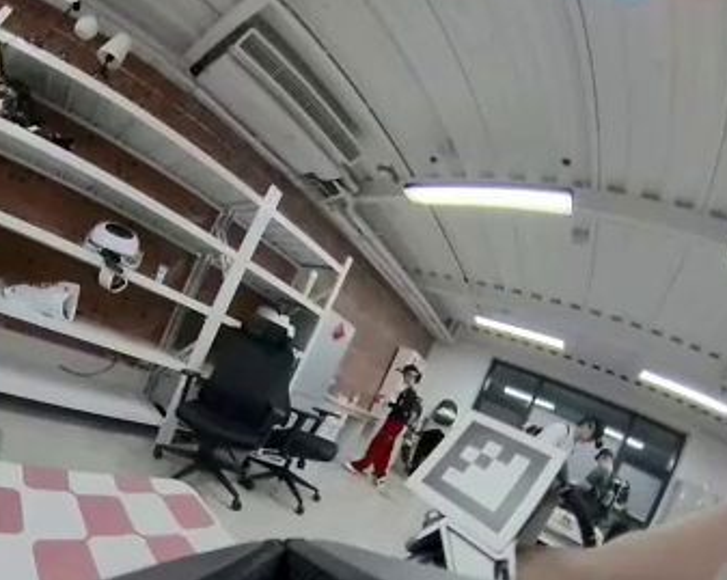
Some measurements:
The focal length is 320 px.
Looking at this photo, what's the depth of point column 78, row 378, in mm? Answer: Approx. 1626 millimeters
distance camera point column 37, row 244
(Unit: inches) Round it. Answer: Approx. 60 inches
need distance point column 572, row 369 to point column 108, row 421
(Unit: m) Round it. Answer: Approx. 6.48 meters
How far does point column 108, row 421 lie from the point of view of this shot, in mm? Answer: Approx. 1601 millimeters
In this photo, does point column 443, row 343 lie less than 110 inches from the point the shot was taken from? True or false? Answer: False
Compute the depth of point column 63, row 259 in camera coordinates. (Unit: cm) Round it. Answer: Approx. 166 centimeters
